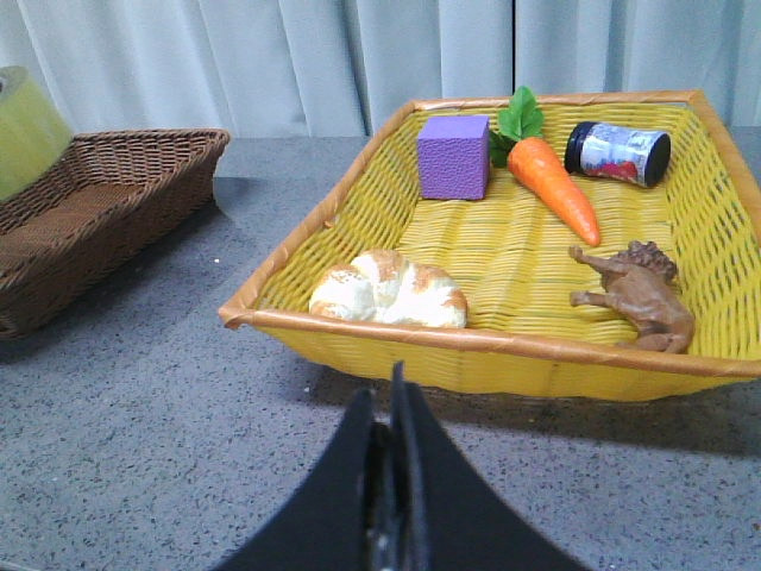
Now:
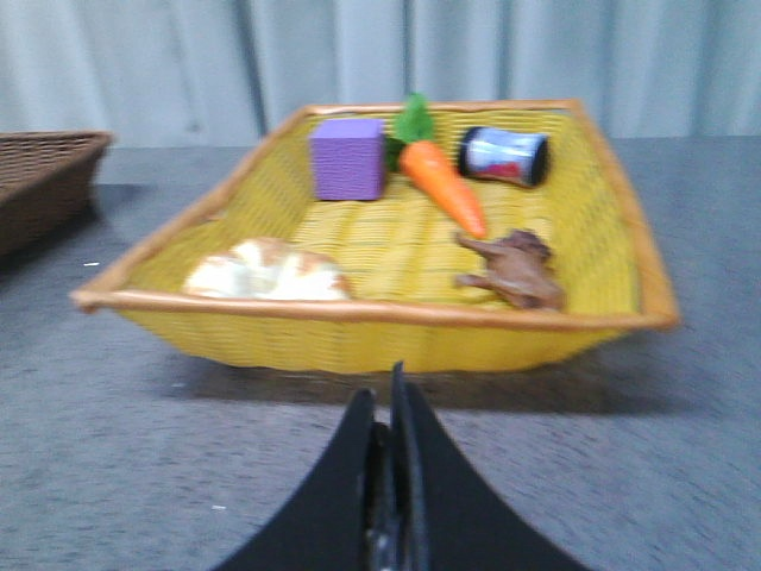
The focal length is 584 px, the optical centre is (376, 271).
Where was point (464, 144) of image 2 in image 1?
[574, 140]
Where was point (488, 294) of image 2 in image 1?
[607, 311]
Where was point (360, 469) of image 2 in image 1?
on the gripper
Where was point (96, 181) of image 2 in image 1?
[214, 175]
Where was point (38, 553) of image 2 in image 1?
[197, 548]
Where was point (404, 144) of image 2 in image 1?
[511, 141]
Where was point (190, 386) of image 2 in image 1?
[318, 391]
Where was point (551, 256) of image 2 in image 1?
[673, 272]
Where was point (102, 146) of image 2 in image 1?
[221, 146]
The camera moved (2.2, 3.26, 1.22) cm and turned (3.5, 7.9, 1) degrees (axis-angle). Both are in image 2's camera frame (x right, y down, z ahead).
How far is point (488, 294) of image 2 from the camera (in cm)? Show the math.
Match in image 1: (607, 311)
Lens distortion: small
Without the rotation = (607, 311) rotated by (-3.5, -7.9, -1) degrees = (520, 341)
Parallax in y = 341 - 294 = 47 px
Pixels from centre = 341 - 271 = 70 px
Depth = (focal length × move down - pixels from centre × move ahead) / parallax = (584 × 3.26 - 70 × 1.22) / 47 = (1903.84 - 85.4) / 47 = 1818.44 / 47 = 38.7 cm
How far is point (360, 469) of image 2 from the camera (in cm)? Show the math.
Match in image 1: it moves with the camera, so can't triangulate
Estimated depth ≈ 8.3 cm
